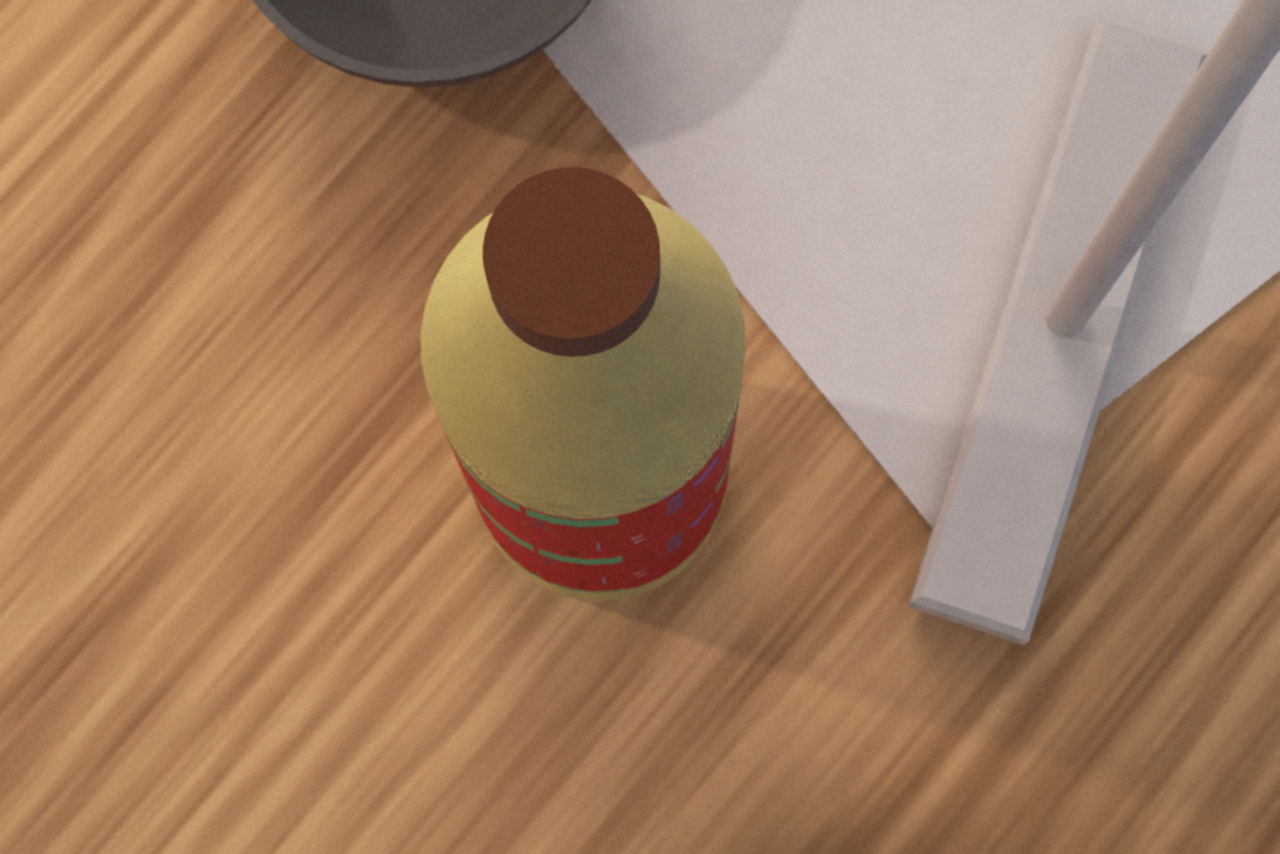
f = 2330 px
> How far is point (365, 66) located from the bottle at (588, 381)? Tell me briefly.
approx 18.2 centimeters
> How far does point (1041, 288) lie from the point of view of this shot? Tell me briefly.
58.3 centimeters from the camera.
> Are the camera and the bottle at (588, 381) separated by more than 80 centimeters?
no
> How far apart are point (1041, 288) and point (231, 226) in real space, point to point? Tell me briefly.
The distance is about 20.8 centimeters.
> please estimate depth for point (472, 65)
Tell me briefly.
Maybe 56.8 centimeters.
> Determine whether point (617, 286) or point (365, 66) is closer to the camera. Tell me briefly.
I'd say point (617, 286).
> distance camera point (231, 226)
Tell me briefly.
Estimated at 60.2 centimeters.
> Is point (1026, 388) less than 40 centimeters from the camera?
no
